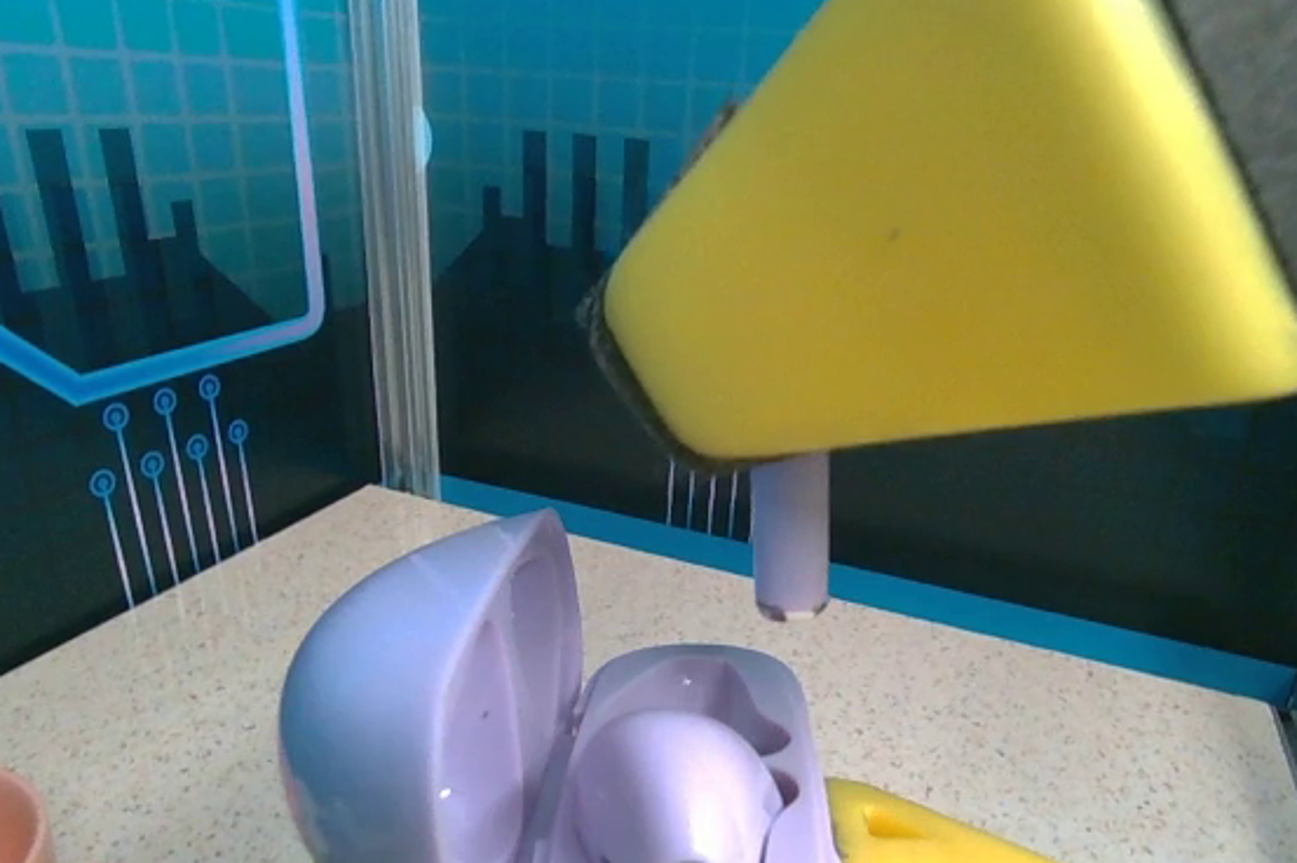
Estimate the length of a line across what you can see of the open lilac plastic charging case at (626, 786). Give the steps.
Physical span ~ 4.0 cm
Opposite edges: (287, 786), (824, 786)
Span in pixels = 824 - 287 = 537 px
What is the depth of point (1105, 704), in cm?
56.3
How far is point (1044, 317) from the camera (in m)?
0.050
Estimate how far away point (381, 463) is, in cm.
83.0
